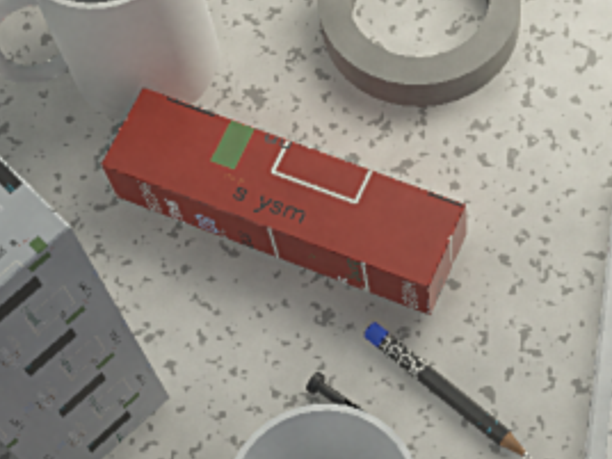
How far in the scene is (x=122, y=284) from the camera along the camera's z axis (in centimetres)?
81.2

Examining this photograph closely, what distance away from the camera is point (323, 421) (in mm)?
696

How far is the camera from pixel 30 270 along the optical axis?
599mm

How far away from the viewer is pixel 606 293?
0.768 metres

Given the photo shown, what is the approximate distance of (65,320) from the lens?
2.121 ft

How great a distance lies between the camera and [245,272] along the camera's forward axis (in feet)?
2.650
